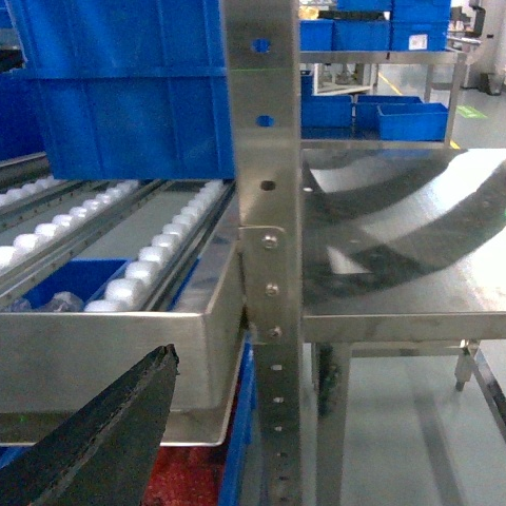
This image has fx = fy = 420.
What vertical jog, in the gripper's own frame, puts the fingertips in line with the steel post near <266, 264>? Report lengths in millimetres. The gripper should go 113 millimetres down.
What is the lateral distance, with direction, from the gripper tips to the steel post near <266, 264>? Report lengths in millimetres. 47 millimetres to the left, more or less.
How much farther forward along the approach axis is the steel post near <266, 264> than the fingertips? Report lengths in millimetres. Roughly 236 millimetres ahead of the tips.
